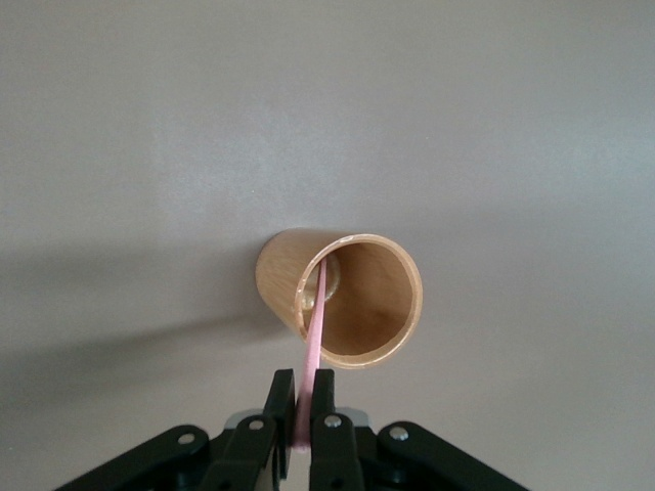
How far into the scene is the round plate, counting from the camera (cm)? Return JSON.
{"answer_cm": null}
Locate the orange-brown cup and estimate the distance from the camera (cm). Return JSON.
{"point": [352, 302], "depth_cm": 30.9}
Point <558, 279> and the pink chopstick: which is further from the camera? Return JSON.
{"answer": "point <558, 279>"}
